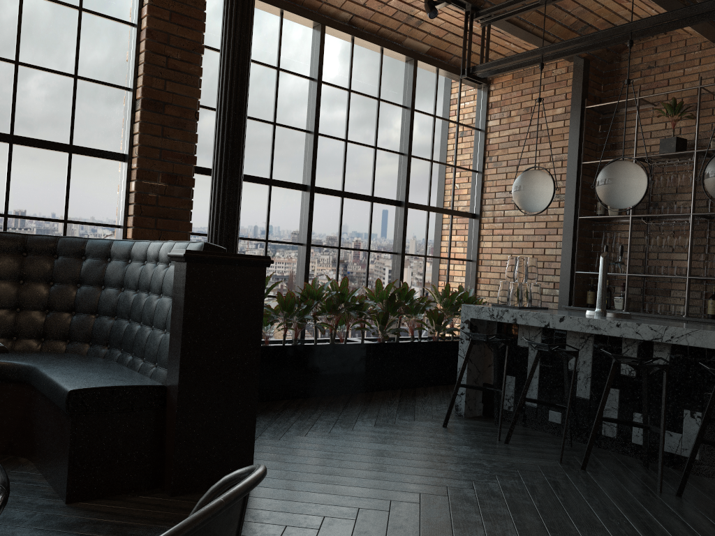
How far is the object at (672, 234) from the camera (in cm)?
576.5
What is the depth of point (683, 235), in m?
5.638
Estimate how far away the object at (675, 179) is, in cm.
576.9
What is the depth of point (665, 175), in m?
5.800
